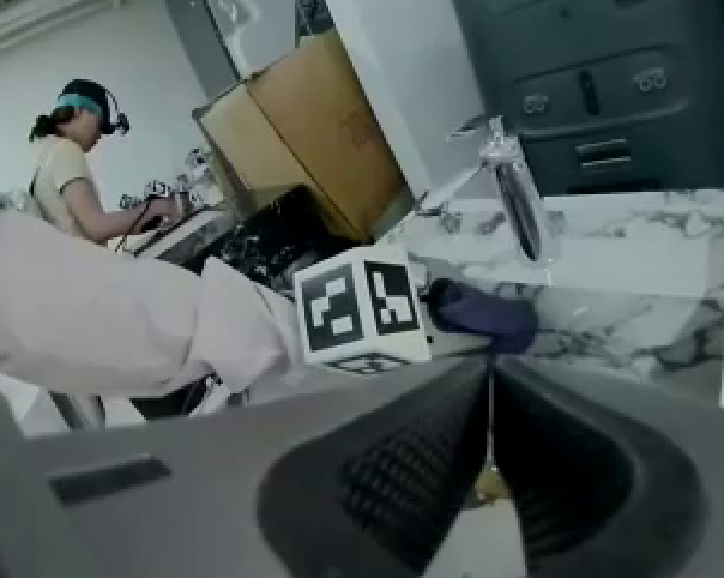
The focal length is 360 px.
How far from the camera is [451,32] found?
2.499 feet

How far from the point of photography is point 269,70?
2.297ft

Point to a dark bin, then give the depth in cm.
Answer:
(598,25), 38.3 cm

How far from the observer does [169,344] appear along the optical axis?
0.298m

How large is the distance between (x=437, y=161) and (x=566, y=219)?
54.5 cm

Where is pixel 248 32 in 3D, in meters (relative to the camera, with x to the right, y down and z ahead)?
(-0.539, -0.986, 1.288)

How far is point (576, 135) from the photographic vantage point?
0.549m

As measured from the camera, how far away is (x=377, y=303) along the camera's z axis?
24.8 cm

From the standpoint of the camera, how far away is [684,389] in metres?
0.282

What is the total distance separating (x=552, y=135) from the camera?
0.587 metres

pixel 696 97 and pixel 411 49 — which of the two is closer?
pixel 696 97

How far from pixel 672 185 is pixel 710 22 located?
1.009ft

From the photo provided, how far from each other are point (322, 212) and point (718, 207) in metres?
0.830

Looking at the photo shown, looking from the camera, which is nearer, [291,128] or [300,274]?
[300,274]

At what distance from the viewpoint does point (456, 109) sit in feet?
2.716

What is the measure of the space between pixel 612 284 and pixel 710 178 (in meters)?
0.437

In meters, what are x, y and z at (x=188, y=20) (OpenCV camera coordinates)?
(-0.877, -1.105, 1.374)

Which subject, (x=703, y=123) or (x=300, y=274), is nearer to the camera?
(x=300, y=274)
